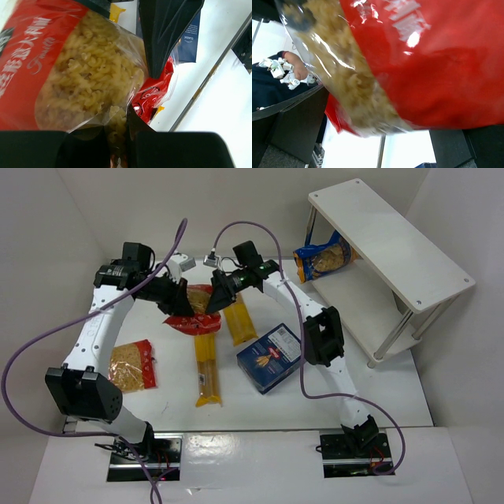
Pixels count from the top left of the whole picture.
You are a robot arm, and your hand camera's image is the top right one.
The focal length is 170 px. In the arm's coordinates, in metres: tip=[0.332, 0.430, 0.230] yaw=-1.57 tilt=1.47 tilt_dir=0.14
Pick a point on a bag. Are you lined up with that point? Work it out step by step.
Bag: at (419, 50)
Spot straight below the gripper: (488, 118)
Offset right in the image ≈ 0.080 m, after correcting for the viewing angle (in raw pixels, the point is left of the landing spot)
Offset up in the image ≈ -0.018 m, after correcting for the viewing angle (in raw pixels, the point is above the landing spot)
Image right, in the arm's axes = (cos(yaw), sin(yaw)) = (cos(-1.57), sin(-1.57)) = (0.001, -1.000)
Image up, in the arm's axes = (-sin(yaw), cos(yaw)) = (1.000, 0.001)
Move = offset right × image right + offset up × image up = 0.080 × (0.001, -1.000) + (-0.018) × (1.000, 0.001) = (-0.018, -0.080) m
New position = tip + move = (0.332, 0.430) + (-0.018, -0.080) = (0.314, 0.350) m
Distance to move = √((-0.018)² + (-0.080)²) = 0.082 m
Lined up (within 0.02 m)? 0.082 ≥ 0.02, so no
